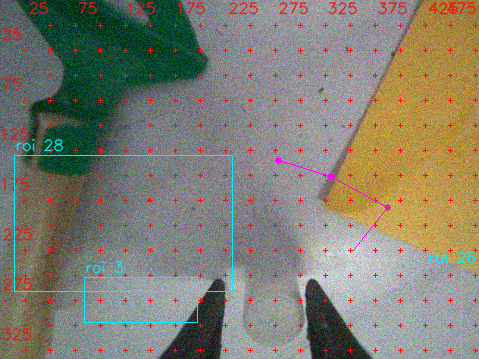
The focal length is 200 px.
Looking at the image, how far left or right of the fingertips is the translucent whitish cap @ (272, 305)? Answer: 0.2 centimeters right
